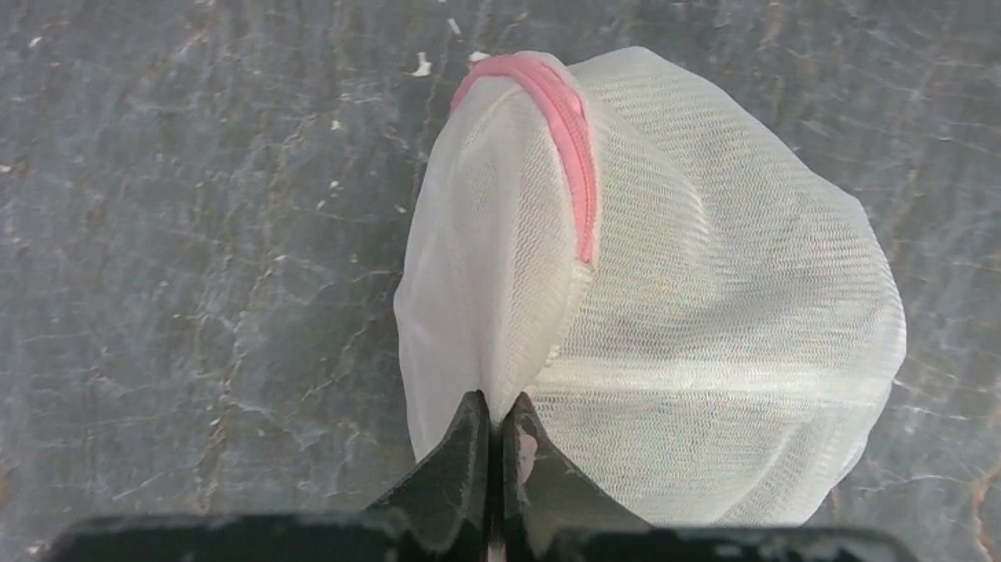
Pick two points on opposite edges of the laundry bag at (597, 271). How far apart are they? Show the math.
Real span ≈ 14.8 cm
Edge pixels: (413, 220), (902, 357)
Span in the image = √((902 - 413)² + (357 - 220)²) = 508 px
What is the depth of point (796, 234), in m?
0.168
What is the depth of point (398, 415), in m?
0.263
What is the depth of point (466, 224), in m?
0.143
